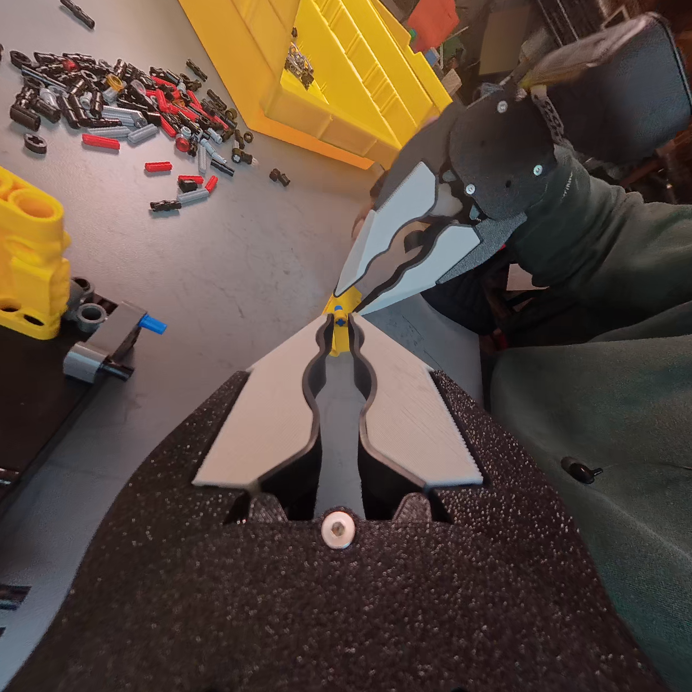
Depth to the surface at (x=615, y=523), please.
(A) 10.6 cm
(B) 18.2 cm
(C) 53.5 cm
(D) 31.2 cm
B
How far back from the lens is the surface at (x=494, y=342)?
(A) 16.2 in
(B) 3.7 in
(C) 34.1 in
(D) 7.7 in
A
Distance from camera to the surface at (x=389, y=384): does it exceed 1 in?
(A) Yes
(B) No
A
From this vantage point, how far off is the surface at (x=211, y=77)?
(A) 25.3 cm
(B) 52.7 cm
A
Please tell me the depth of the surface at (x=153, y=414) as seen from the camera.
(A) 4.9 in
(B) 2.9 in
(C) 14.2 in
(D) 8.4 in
A
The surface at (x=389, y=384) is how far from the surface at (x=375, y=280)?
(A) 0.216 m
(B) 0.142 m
A
